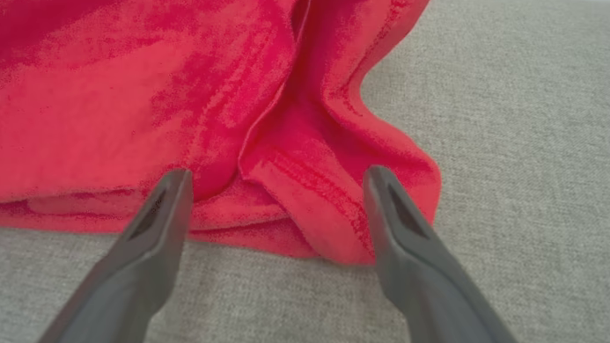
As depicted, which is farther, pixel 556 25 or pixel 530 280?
pixel 556 25

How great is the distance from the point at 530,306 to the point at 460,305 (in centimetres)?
6.5

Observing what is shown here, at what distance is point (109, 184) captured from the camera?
0.401ft

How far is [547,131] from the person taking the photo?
171 mm

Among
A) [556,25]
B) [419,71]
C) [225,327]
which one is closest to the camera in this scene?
[225,327]

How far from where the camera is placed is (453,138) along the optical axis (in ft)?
0.542

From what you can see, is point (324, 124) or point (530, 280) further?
point (324, 124)

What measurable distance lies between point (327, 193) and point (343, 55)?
1.93 inches

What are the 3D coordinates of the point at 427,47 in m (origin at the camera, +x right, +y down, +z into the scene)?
(0.060, -0.061, 0.211)

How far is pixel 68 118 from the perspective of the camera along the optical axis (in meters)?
0.126

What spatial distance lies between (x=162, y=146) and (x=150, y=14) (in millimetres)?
42

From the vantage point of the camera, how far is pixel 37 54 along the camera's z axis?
12.6 centimetres

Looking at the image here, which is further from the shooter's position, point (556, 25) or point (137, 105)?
point (556, 25)

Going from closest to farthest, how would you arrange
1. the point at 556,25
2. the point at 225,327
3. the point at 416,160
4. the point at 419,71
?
the point at 225,327 < the point at 416,160 < the point at 419,71 < the point at 556,25

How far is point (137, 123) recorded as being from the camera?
0.418 ft

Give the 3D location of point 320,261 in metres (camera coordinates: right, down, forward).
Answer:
(0.005, 0.027, 0.130)

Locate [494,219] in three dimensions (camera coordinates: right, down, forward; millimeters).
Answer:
(62, 16, 141)

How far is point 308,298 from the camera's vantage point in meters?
0.121

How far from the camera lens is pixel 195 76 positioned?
13.3 centimetres

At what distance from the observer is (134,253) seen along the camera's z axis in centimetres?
8.2

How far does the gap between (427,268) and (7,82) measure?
128 millimetres

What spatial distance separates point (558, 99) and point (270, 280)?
148 mm

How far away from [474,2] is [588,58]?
0.071 m
